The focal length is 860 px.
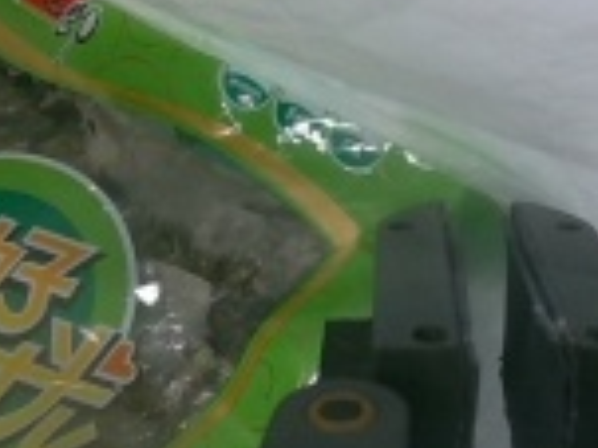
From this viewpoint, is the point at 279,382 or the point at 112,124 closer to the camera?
the point at 279,382

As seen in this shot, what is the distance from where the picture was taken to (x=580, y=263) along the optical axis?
83mm

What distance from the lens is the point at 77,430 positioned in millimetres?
121

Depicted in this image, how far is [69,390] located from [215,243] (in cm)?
3.1

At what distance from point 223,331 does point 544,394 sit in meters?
0.044

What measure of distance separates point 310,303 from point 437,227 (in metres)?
0.018

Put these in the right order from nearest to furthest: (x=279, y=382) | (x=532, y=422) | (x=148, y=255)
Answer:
1. (x=532, y=422)
2. (x=279, y=382)
3. (x=148, y=255)

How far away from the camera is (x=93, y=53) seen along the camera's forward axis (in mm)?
132

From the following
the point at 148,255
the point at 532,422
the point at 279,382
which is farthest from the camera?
the point at 148,255

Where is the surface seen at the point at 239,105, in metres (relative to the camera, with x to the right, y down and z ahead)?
(-0.008, -0.017, 0.126)

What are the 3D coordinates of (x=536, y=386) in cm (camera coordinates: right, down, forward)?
(2.2, 1.5, 7.9)

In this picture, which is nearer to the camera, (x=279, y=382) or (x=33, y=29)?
(x=279, y=382)

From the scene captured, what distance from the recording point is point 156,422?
4.24 inches

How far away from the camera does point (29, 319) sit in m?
0.129

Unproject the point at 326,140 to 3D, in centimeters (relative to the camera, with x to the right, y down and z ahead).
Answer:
(0.4, -1.2, 12.2)

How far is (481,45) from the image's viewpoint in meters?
0.133

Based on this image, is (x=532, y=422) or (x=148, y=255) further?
(x=148, y=255)

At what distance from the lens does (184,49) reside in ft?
0.435

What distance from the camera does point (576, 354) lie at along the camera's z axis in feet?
0.232

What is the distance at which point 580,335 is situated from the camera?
0.072 m

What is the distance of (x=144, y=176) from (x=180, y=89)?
1.5 centimetres

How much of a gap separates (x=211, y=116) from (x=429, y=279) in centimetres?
5.2

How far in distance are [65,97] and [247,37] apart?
0.030 m
